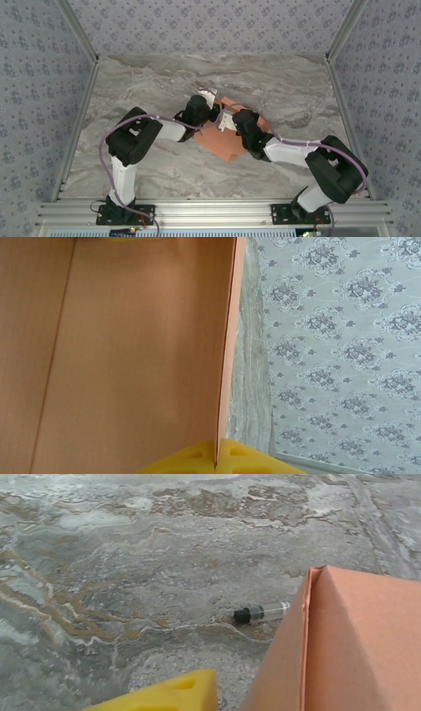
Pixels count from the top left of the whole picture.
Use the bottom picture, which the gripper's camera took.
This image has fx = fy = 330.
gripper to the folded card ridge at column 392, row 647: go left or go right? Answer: right
